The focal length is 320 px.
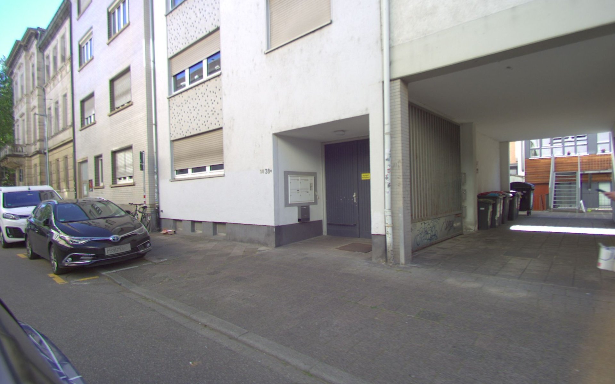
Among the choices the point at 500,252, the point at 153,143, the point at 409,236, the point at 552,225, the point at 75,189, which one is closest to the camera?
the point at 409,236

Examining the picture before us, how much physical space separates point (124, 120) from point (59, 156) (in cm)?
1213

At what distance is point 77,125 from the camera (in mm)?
17629

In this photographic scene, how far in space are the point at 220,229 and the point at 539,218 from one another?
12.1m

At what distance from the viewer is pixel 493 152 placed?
41.8 feet

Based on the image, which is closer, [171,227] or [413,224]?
[413,224]

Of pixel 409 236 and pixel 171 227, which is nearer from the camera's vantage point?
pixel 409 236

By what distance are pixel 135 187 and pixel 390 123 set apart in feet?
35.1

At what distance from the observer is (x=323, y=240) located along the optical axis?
8547 mm

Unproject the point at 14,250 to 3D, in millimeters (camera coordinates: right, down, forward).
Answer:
(-8977, 1793, 9945)

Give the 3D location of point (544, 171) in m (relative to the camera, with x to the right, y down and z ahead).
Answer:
(14.16, -1.13, 18.75)

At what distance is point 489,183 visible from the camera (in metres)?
12.0

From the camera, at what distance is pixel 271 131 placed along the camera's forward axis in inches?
303

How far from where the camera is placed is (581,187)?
594 inches

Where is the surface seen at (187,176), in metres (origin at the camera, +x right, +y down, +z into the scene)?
(-3.83, -0.48, 10.65)

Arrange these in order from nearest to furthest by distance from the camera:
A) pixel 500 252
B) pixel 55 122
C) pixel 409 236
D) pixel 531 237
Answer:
pixel 409 236 → pixel 500 252 → pixel 531 237 → pixel 55 122

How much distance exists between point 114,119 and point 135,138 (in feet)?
8.10

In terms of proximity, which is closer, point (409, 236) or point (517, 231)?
point (409, 236)

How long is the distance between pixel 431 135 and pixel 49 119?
91.4 ft

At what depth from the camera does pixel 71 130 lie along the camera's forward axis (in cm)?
1944

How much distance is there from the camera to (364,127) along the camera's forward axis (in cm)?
732

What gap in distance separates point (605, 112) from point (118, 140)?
663 inches

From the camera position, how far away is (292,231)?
323 inches
